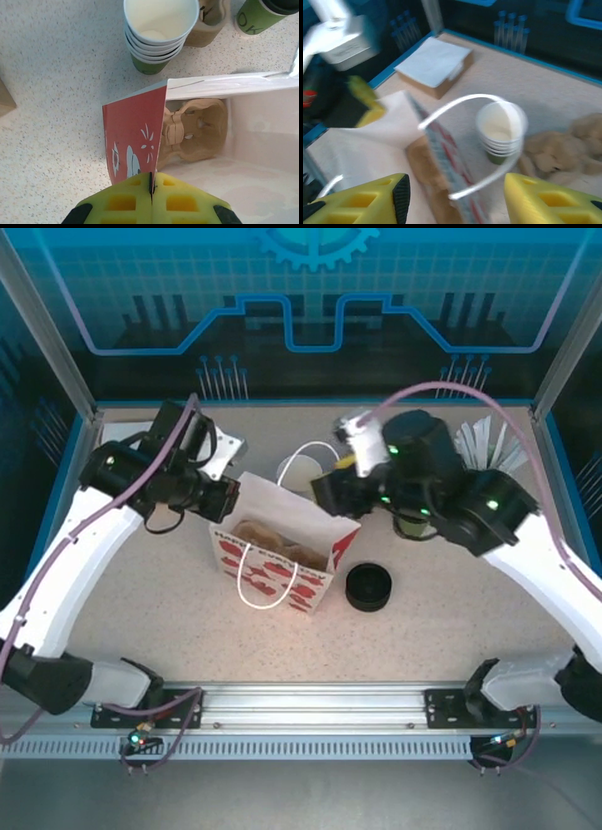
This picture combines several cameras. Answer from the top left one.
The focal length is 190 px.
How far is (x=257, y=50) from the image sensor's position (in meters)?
0.413

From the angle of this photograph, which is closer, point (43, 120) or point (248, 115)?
point (248, 115)

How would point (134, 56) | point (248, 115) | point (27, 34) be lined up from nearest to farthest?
point (134, 56) → point (248, 115) → point (27, 34)

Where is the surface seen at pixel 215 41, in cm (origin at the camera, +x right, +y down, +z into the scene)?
(14.2, -15.0, 40.7)

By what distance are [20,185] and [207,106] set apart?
0.360 m

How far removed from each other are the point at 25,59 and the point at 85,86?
0.422ft

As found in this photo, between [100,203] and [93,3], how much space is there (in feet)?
1.409

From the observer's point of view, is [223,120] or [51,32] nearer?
[223,120]

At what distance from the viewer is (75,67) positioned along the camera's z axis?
37.6 cm

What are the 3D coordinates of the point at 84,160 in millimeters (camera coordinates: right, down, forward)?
(-122, 91, 358)

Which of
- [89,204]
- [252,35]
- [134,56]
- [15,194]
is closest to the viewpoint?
[89,204]

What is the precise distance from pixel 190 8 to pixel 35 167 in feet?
1.199

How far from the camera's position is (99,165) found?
359 millimetres

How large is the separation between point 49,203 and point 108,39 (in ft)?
1.093

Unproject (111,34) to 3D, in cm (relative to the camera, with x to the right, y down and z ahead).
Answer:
(-7.7, -15.9, 39.0)

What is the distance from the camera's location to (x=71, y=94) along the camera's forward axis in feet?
1.212

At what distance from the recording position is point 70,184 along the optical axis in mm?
351

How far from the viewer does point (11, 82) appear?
36.3cm

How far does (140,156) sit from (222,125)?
0.252 metres

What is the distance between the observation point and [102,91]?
0.375 metres

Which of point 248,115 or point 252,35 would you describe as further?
point 252,35

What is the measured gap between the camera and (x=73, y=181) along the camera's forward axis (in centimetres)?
35.2

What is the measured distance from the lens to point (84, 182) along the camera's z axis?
0.353m
